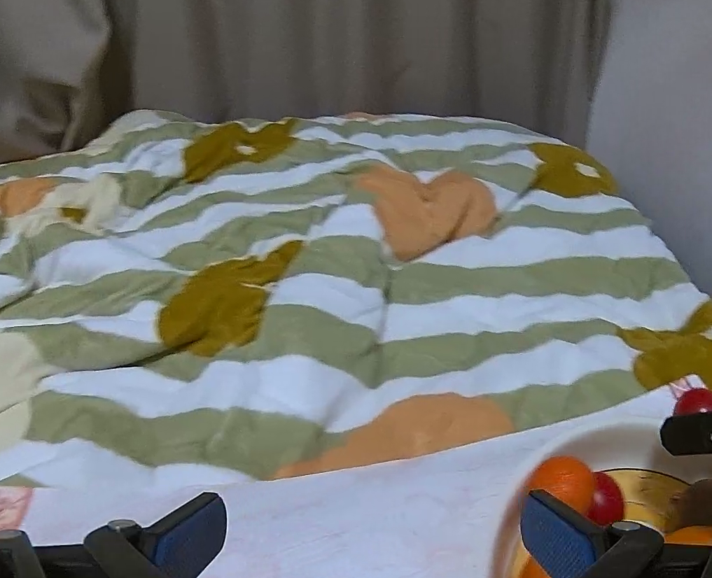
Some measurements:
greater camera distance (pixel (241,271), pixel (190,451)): pixel (241,271)
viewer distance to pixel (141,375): 573mm
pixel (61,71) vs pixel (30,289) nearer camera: pixel (30,289)
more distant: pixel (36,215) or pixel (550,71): pixel (550,71)
